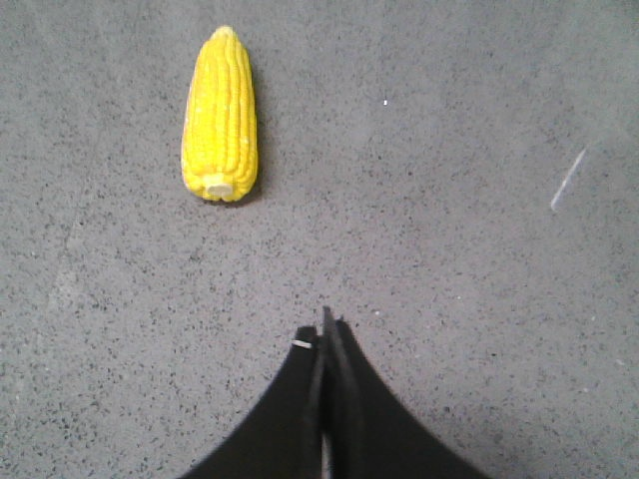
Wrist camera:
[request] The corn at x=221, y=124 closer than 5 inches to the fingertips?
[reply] no
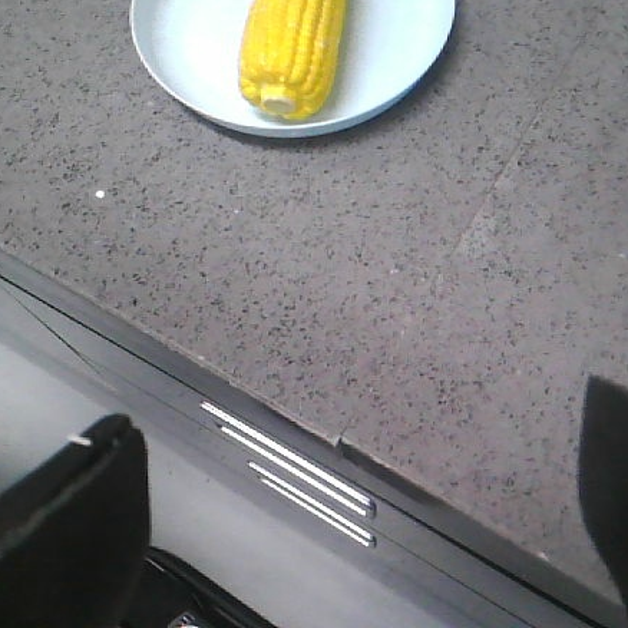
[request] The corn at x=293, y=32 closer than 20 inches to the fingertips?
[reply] yes
